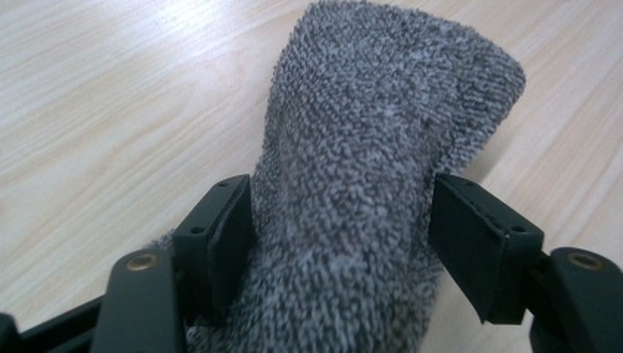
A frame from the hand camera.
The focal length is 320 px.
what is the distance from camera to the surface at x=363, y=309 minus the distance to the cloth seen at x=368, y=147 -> Looks like -2.0 cm.
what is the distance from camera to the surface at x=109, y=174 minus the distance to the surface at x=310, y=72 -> Looks like 3.8 cm.
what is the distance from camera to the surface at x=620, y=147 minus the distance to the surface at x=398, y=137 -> Looks like 5.9 cm.
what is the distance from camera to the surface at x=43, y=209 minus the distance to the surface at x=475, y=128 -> Looks like 2.6 cm.
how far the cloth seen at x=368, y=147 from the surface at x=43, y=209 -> Somewhere around 13.8 cm.
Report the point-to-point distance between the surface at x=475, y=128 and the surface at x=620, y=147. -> The distance is about 9.7 cm.
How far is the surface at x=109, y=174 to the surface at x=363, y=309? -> Roughly 12.9 cm.
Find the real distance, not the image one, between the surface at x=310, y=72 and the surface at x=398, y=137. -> They're about 3.6 cm apart.
